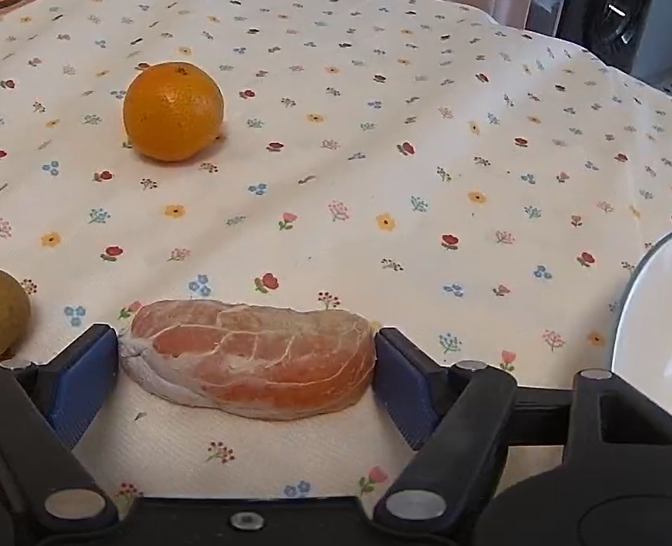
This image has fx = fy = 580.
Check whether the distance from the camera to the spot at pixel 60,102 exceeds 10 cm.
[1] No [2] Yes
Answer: [2]
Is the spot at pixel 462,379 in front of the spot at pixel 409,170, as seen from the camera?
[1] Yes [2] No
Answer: [1]
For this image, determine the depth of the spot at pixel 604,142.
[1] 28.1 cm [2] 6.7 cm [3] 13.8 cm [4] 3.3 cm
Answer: [1]
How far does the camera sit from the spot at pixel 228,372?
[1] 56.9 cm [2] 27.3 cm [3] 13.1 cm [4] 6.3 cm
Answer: [3]
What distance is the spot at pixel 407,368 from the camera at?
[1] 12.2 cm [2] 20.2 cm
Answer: [1]
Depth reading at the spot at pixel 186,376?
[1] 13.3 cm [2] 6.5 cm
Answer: [1]
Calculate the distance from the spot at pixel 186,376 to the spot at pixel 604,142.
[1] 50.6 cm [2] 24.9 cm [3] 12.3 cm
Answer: [2]
